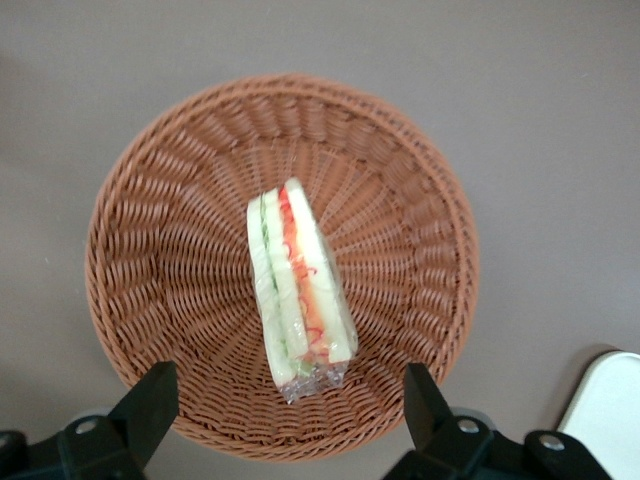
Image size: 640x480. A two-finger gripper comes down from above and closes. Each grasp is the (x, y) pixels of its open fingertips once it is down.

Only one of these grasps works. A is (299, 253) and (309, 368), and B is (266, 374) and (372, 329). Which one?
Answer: B

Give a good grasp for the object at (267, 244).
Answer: [[243, 329], [357, 272]]

